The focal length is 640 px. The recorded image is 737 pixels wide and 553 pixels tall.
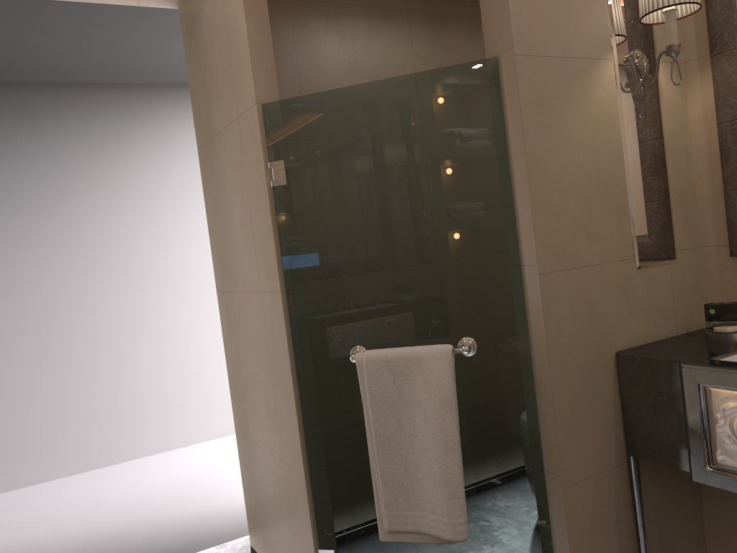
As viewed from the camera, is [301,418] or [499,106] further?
[499,106]

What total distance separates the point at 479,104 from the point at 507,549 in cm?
346

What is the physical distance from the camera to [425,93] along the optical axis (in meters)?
5.46

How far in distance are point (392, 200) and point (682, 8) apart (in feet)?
11.6

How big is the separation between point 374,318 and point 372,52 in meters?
2.66

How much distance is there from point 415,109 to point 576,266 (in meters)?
3.80

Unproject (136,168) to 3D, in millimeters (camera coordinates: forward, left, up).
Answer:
(4564, 1660, 775)

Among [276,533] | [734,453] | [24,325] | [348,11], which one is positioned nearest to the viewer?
[734,453]

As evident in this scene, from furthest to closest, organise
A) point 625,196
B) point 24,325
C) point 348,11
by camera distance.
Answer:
point 24,325
point 348,11
point 625,196

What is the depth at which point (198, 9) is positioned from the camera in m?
2.55

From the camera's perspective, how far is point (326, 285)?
5453 mm

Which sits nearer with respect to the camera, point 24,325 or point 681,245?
point 681,245

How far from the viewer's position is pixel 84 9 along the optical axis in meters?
3.22

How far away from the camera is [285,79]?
2.86 meters

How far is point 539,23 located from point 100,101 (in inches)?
139

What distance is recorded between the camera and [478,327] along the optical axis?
5.12m

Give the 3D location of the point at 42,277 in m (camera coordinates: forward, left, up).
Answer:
(4.26, 2.18, -0.01)

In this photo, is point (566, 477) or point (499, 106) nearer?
point (566, 477)

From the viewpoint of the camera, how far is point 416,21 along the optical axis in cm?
320

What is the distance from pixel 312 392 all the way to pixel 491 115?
2705mm

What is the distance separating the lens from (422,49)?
321 centimetres

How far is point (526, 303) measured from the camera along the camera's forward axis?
75.8 inches

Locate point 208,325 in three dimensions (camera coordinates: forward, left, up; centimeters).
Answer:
(479, 120, -36)
